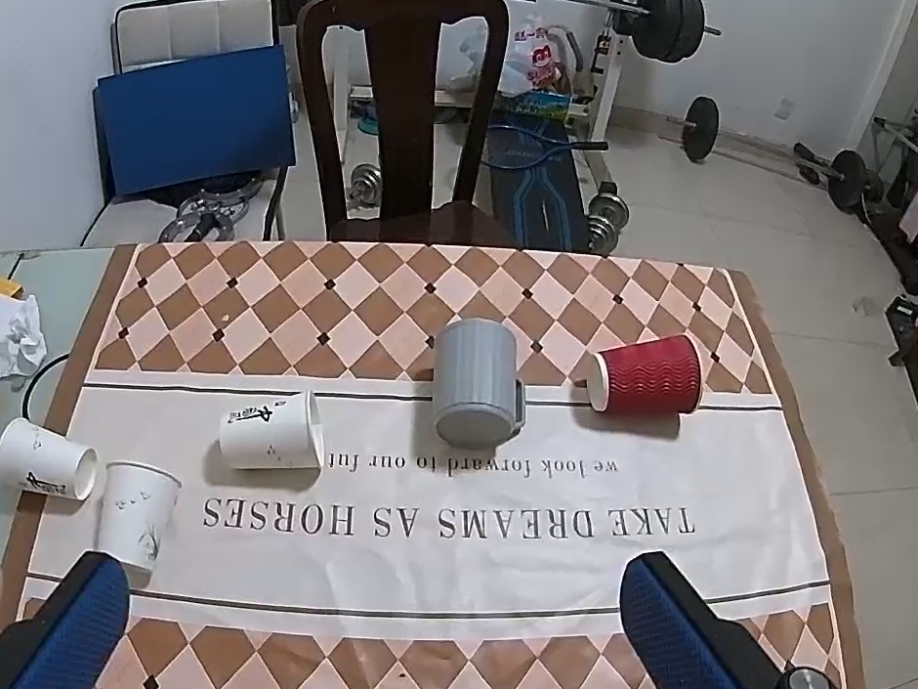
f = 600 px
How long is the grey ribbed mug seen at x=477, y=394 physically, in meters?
0.120
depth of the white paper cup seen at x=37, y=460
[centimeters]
48.3
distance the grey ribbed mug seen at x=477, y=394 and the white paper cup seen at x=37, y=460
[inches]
15.7
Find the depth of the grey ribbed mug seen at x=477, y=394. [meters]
0.515
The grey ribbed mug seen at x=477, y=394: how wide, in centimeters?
8.0
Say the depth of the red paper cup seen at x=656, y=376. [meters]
0.536
